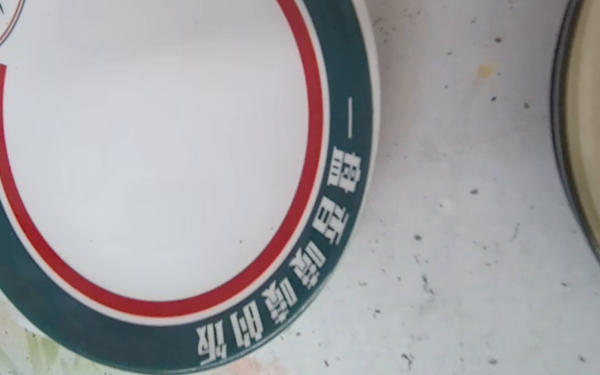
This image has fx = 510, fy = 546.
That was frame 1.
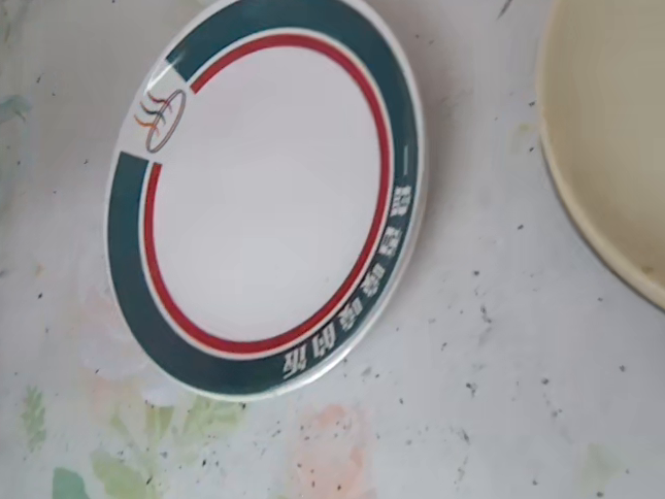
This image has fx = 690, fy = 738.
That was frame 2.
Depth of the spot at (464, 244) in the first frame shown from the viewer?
Its depth is about 176 millimetres.
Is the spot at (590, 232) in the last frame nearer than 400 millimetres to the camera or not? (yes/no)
Yes
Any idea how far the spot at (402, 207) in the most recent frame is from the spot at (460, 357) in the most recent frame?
My estimate is 57 millimetres.
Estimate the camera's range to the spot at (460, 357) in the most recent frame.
Maybe 273 millimetres.
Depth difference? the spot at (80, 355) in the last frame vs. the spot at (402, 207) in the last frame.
Something like 114 millimetres.
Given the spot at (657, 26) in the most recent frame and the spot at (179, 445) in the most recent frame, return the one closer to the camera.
The spot at (657, 26) in the most recent frame is closer.
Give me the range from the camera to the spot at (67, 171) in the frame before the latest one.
192 millimetres or so.
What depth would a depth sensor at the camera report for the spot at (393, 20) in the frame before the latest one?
Looks like 169 millimetres.
